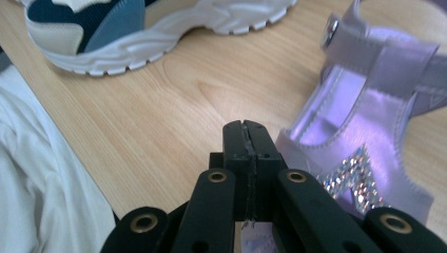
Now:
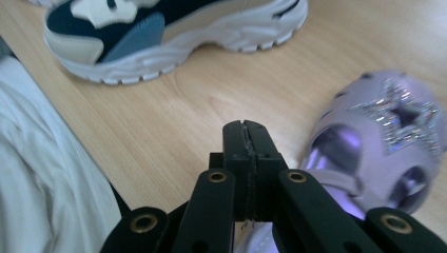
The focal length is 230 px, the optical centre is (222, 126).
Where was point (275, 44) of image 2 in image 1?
[269, 24]
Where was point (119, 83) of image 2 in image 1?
[105, 74]
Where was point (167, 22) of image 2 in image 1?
[147, 2]
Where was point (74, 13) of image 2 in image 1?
[54, 1]
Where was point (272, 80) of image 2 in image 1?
[267, 60]
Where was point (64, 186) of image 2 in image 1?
[55, 188]
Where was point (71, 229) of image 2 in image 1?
[58, 234]
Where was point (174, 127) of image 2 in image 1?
[160, 115]
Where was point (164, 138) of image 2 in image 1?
[150, 127]
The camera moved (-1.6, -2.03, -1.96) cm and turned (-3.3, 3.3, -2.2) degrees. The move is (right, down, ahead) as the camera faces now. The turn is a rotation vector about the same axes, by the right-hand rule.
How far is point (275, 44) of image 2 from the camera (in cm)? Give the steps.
Match in image 1: (269, 24)
Lens distortion: small
Without the rotation = (269, 24) rotated by (3.3, -3.3, 2.2) degrees = (261, 11)
Shift in y = 11 - 44 = -33 px
Pixels from centre = 11 - 126 = -115 px
Depth = (focal length × move down - pixels from centre × move ahead) / shift = (230 × (-2.03) - (-115) × (-1.96)) / (-33) = (-466.9 - 225.4) / (-33) = -692.3 / (-33) = 21.0 cm
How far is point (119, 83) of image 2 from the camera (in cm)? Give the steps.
Match in image 1: (105, 74)
Lens distortion: small
Without the rotation = (105, 74) rotated by (3.3, -3.3, 2.2) degrees = (88, 53)
Shift in x = 88 - 119 = -31 px
Pixels from centre = 88 - 222 = -134 px
Depth = (focal length × move right - pixels from centre × move ahead) / shift = (230 × (-1.6) - (-134) × (-1.96)) / (-31) = (-368 - 262.64) / (-31) = -630.64 / (-31) = 20.3 cm
